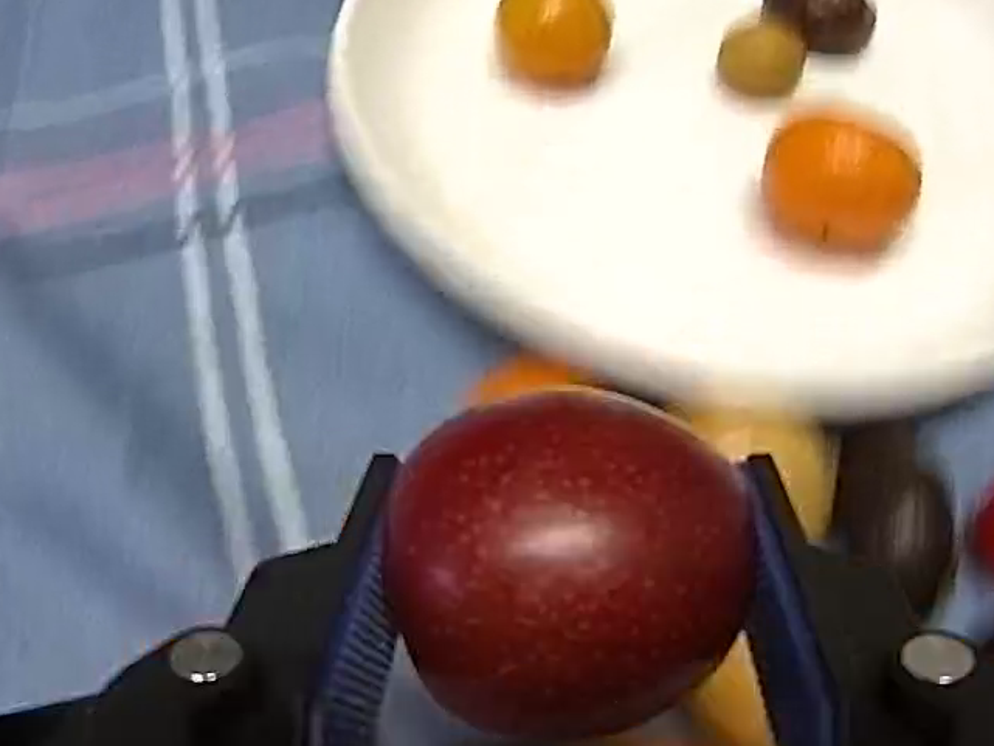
Tell me how wide the orange at <839, 183> is. Measure in inches. I'd say 1.7 inches.
The orange at <839, 183> or the red fruit at <571, 548>, farther from camera? I think the orange.
The white plate at <597, 225> — depth (inches)? Approximately 10.8 inches.
